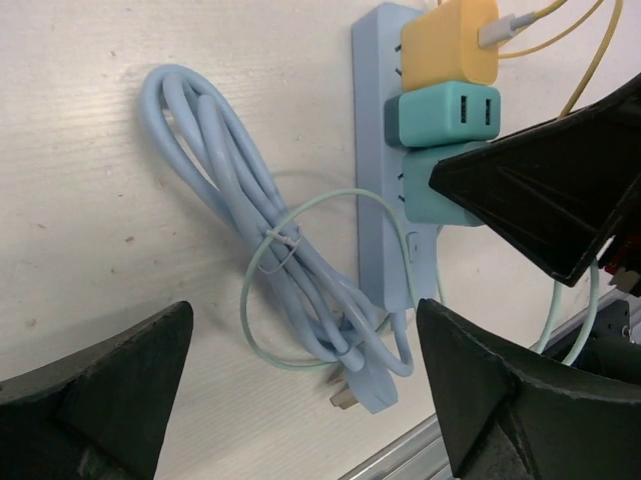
1. A crop window starts centred on the image; to bring it closer to the teal adapter seen at (451,112), should it slide right or left?
right
2. Suppose a half-photo thumbnail must exclude the teal adapter seen at (451,112). Which half, right or left, should it show?
left
